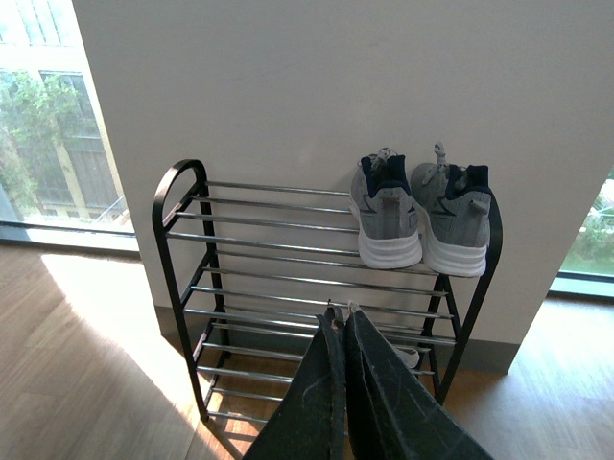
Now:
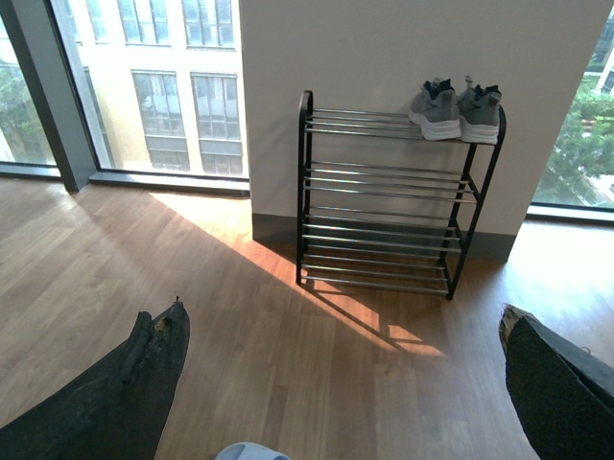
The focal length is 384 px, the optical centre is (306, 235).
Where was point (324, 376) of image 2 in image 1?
hidden
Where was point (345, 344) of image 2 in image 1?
hidden
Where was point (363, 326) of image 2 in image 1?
hidden
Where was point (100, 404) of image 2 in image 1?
on the gripper
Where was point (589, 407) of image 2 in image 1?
on the gripper
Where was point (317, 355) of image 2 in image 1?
hidden
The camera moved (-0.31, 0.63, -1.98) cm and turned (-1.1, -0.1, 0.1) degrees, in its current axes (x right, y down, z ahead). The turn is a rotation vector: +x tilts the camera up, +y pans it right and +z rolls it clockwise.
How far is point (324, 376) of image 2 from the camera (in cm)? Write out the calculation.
In image 1: hidden, so can't triangulate
Estimated depth ≈ 89.0 cm
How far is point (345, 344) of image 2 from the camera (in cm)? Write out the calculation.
In image 1: hidden, so can't triangulate
Estimated depth ≈ 96.6 cm
